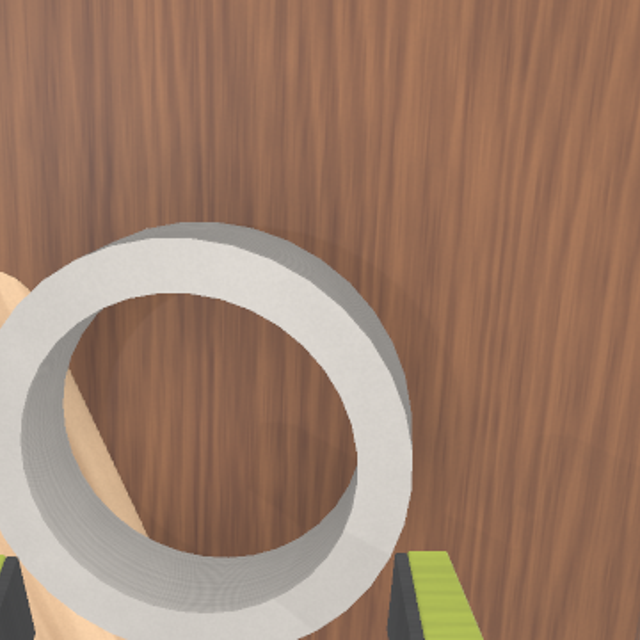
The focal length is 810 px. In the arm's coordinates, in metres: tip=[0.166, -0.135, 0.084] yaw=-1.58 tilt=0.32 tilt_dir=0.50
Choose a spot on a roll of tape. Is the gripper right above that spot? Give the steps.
Roll of tape: pixel (125, 559)
Spot straight below the gripper: (270, 439)
Gap right in the picture: about -0.035 m
Gap up in the picture: about -0.028 m
Picture right, in the arm's axes = (cos(yaw), sin(yaw)) = (cos(-1.58), sin(-1.58)) = (-0.009, -1.000)
Picture up, in the arm's axes = (-sin(yaw), cos(yaw)) = (1.000, -0.009)
Move = gap right * picture right + gap up * picture up = -0.035 * (-0.009, -1.000) + (-0.028) * (1.000, -0.009) = (-0.028, 0.035) m
Goal = tip + move = (0.166, -0.135) + (-0.028, 0.035) = (0.138, -0.100) m
Length of the move = sqrt((-0.028)^2 + 0.035^2) = 0.045 m
Lined up (within 0.02 m)? 0.045 >= 0.02, so no
